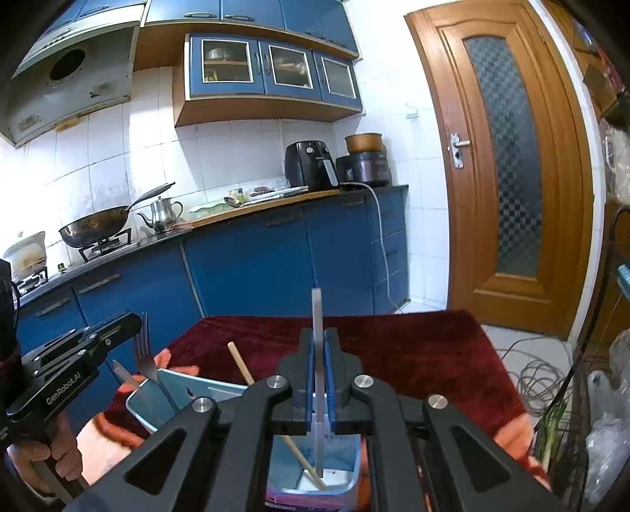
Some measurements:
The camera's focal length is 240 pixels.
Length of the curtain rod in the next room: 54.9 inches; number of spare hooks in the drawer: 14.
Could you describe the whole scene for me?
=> A black gripper reaches over a light blue bin holding utensils, which sits on a dark red cloth with an orange pattern. Behind it is a kitchen with blue cabinets, white tiled walls, a pan on the stove and a black appliance on the counter. A wooden door with a textured glass panel stands on the right.
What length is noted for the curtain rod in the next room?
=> The curtain rod is noted as 54.9 inches long.
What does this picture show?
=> It shows a black gripper above a light blue bin of utensils in a kitchen with blue cabinets and a wooden door.
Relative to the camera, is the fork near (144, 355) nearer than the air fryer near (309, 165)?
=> Yes.
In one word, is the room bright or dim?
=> Bright
